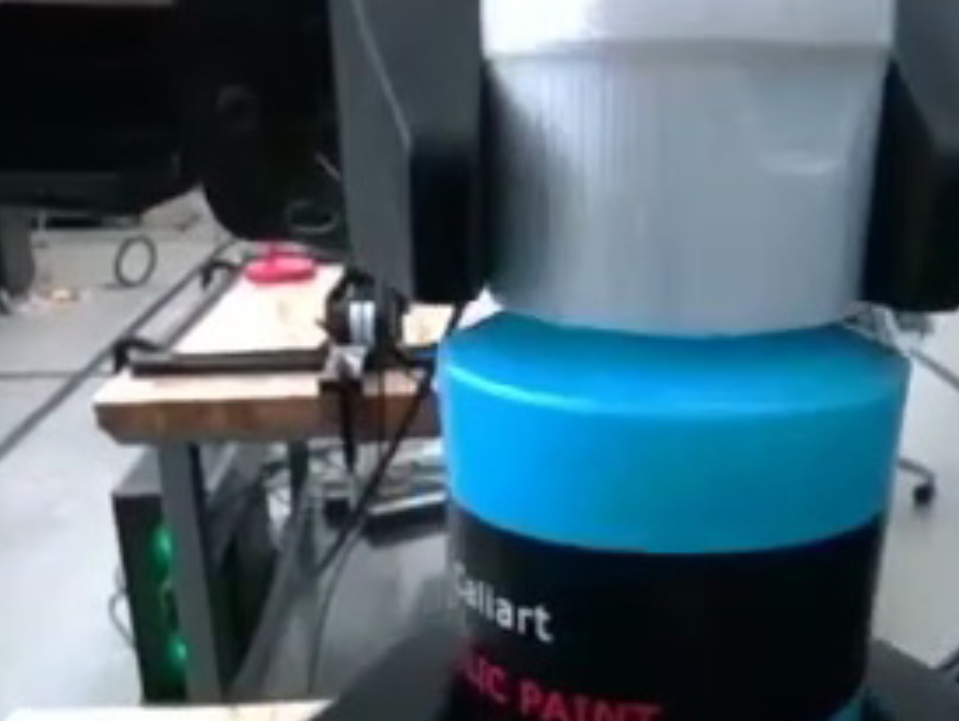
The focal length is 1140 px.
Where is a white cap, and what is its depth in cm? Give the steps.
Position in the image: (687, 64)
Opposite edges: (498, 143), (873, 143)
Span in the image = 873 - 498 = 375 px
Real span: about 2.5 cm
Distance from the camera = focal length * real span / span in the image = 1140 * 2.5 / 375 = 7.6 cm
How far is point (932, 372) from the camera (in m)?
4.72
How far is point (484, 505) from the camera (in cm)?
8.2
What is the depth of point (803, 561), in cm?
7.9
